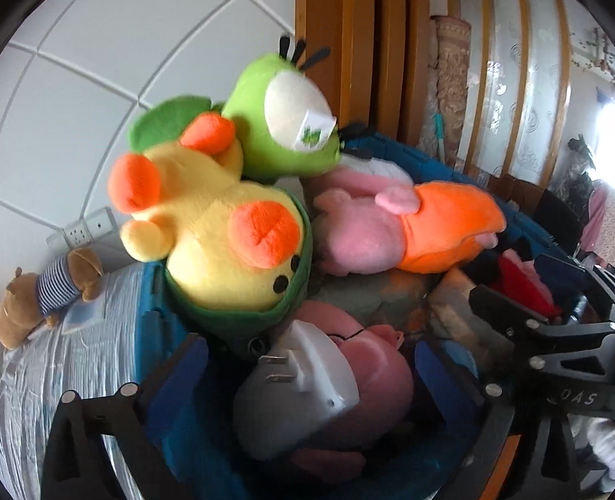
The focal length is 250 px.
The surface at (x=352, y=101) is farther from the camera than the surface at (x=233, y=189) by 0.442 meters.
The picture puts the surface at (x=225, y=97) at a depth of 0.562 meters.
The surface at (x=404, y=117) and the surface at (x=235, y=310) are 0.866 meters apart.
Relative to the camera, the surface at (x=235, y=310) sits at a depth of 0.150 meters.
distance from the surface at (x=352, y=101) to the surface at (x=481, y=130) is roughly 0.823 meters
The real-world distance between the surface at (x=507, y=144) and the surface at (x=233, y=189) is approximately 1.298 meters.
The camera is separated from the surface at (x=404, y=117) by 0.742 meters.
From the viewpoint of this photo, the surface at (x=507, y=144) is 0.834 meters away.
